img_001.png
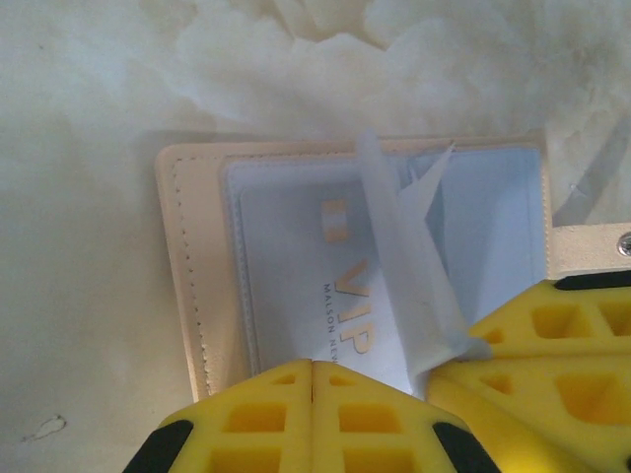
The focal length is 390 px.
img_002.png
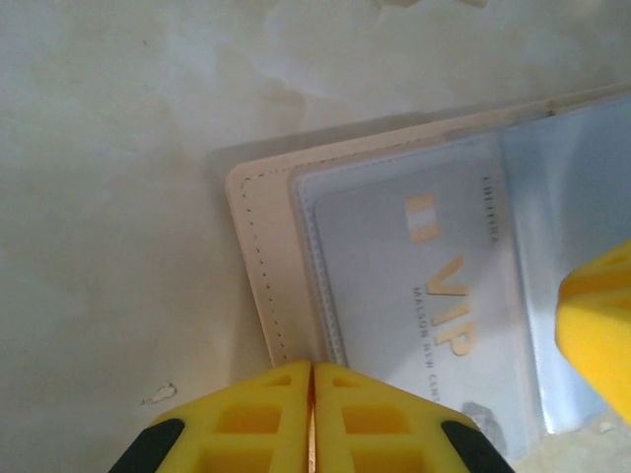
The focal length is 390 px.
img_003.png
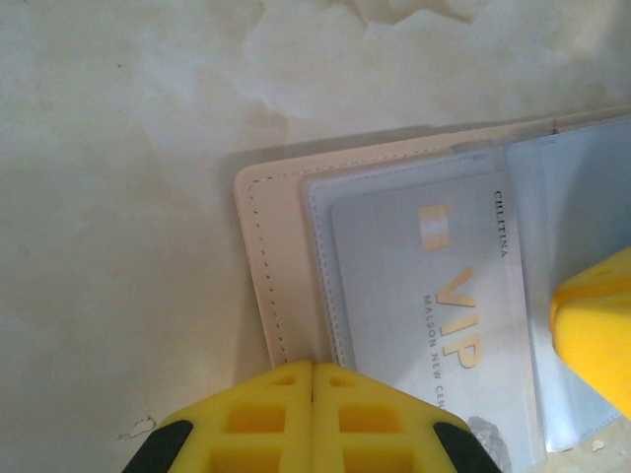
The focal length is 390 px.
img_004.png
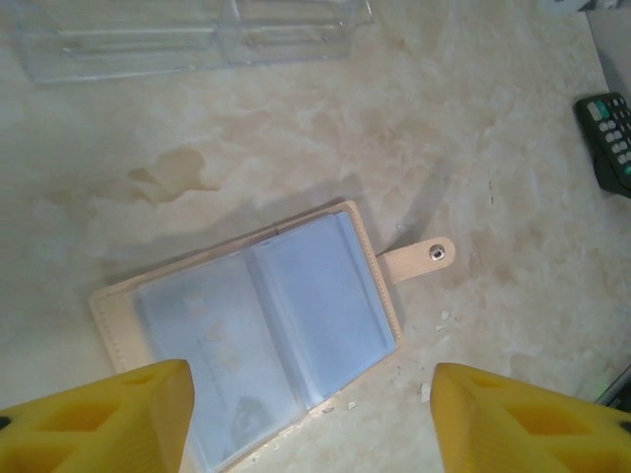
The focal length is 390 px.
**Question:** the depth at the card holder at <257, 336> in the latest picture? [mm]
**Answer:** 209

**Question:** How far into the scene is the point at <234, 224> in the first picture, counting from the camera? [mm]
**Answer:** 98

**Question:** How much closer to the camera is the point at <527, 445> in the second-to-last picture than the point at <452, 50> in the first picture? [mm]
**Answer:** 26

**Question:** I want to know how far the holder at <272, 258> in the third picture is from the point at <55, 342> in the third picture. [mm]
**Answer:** 48

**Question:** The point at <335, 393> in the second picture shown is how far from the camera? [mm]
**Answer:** 74

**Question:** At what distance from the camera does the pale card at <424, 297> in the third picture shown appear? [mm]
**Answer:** 101

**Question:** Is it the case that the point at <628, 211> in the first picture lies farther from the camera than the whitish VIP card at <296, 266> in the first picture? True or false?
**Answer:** True

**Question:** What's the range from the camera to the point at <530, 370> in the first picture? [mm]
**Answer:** 75

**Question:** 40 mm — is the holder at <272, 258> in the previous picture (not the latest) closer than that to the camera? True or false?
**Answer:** False

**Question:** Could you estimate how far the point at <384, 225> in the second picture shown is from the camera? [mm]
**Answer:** 97

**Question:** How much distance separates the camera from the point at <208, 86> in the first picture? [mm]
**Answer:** 94

